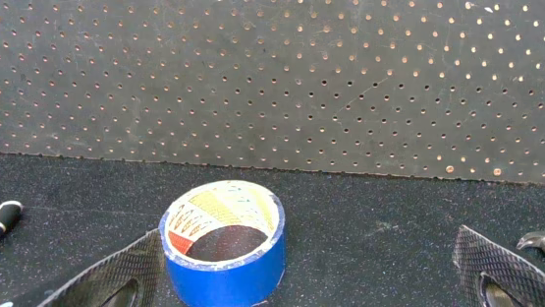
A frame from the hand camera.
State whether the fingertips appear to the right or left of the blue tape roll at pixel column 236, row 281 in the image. right
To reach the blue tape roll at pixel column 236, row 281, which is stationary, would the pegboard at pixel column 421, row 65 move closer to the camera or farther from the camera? closer
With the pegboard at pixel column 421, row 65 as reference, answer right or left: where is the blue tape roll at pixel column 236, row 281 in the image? left
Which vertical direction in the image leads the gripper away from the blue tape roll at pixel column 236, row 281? up
